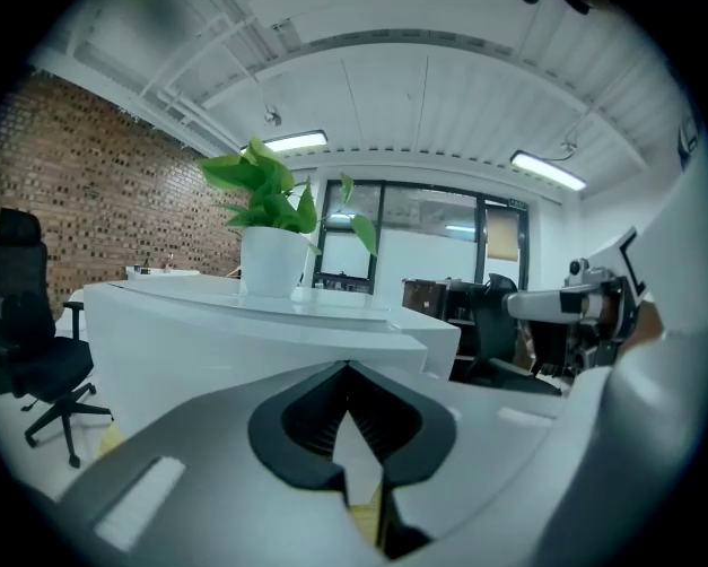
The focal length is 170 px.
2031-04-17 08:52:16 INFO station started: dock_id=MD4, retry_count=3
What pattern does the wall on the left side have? A brick pattern
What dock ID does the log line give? The log line gives the dock ID as MD4.
Estimate the distance that separates the spot at pixel (207,339) and point (325,186). Give it in m. 3.06
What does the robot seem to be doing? The gripper seems to be facing a white counter with a potted plant on it, holding nothing.
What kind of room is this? An office
